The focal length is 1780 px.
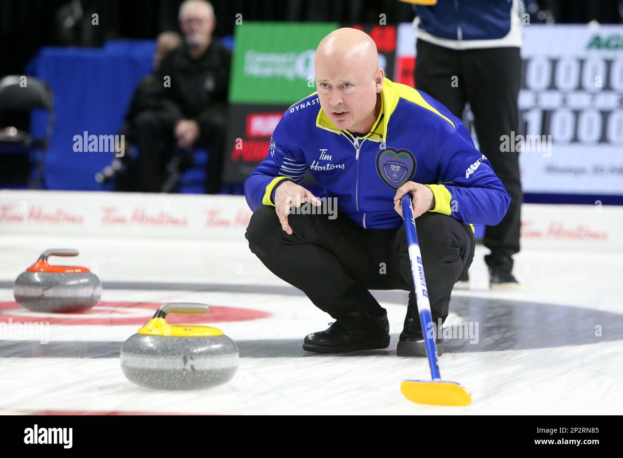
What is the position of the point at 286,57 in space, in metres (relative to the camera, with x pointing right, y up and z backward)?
(-0.20, 1.40, -14.48)

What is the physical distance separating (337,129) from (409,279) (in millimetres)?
478

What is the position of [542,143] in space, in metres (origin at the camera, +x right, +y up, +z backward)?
(1.75, 0.65, -13.55)

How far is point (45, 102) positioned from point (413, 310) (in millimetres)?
9738

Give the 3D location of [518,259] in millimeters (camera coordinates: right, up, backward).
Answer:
(1337, -199, -11508)

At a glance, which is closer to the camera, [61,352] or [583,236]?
[61,352]

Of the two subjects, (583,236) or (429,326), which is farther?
(583,236)

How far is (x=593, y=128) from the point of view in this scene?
13492mm

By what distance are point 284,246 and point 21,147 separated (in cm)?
977

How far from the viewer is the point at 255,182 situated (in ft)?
17.3

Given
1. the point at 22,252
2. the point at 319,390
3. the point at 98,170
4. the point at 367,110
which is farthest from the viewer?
the point at 98,170

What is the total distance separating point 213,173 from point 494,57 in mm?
6781

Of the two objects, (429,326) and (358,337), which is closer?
(429,326)

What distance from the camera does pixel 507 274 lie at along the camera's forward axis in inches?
329

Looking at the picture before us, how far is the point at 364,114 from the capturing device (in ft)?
15.8

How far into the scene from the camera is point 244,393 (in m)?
3.98

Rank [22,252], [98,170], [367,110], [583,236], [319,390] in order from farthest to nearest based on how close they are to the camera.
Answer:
[98,170] → [583,236] → [22,252] → [367,110] → [319,390]

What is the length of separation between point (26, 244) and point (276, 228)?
705 centimetres

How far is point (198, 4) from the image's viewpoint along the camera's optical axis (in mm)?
14805

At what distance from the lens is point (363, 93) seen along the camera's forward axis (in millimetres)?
4727

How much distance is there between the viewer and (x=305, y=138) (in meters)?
5.15

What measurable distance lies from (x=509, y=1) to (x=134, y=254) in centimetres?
359

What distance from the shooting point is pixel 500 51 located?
8.02 m
